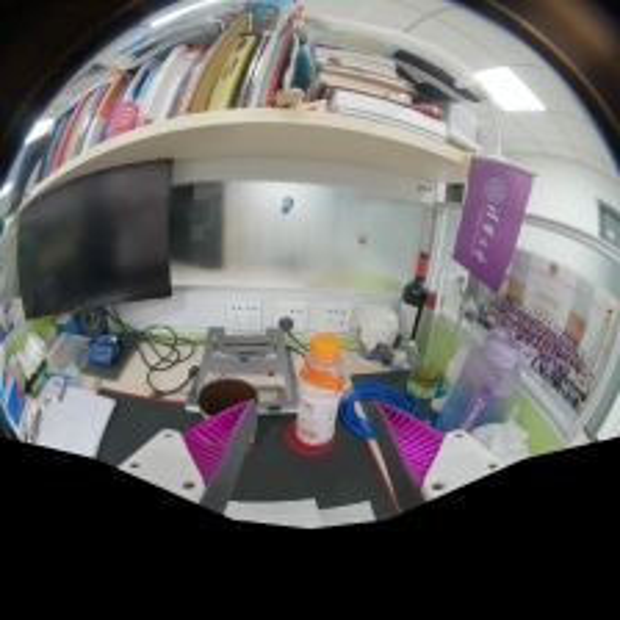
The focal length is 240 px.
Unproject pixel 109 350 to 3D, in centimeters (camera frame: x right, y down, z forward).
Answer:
(-49.8, 10.2, 42.7)

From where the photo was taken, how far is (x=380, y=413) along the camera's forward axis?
121 millimetres

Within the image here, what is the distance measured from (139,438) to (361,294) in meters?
0.617

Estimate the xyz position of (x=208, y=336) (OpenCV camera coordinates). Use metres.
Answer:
(-0.234, 0.063, 0.515)

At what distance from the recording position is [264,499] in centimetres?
25.6

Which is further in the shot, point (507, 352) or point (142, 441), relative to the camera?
point (142, 441)

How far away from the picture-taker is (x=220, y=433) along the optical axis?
0.340 feet

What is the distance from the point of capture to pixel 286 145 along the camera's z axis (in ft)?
1.188

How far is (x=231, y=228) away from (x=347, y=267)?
1.013 ft

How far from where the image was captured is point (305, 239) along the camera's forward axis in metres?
0.572

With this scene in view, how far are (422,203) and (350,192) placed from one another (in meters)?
0.201

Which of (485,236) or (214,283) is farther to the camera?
(214,283)

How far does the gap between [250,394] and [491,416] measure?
1.244ft

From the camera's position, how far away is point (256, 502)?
0.249 m

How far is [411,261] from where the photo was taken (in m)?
0.636

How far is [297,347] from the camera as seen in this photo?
628 millimetres

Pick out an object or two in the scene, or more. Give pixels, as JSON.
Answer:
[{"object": "orange-capped clear plastic bottle", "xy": [322, 397]}]

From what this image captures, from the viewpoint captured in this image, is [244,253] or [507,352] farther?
[244,253]
